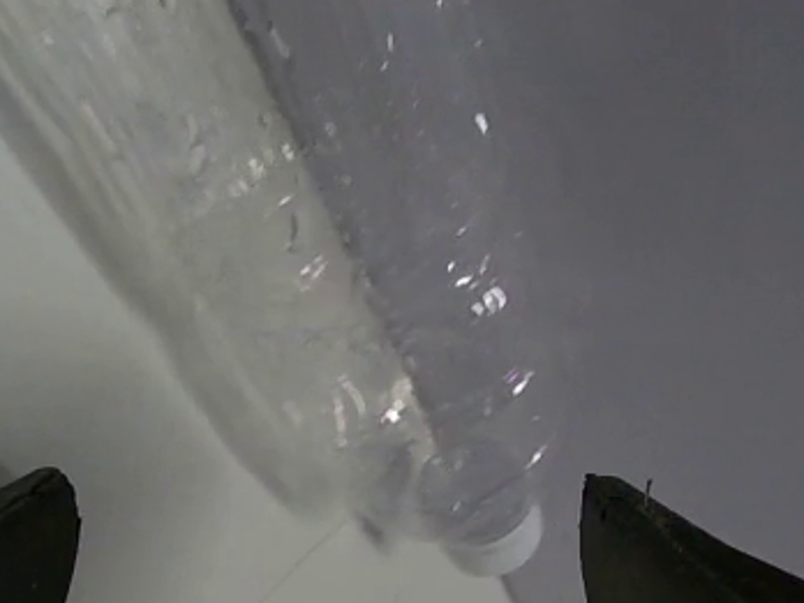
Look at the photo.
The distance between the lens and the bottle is 17 centimeters.
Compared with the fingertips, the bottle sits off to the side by 2 centimeters left.
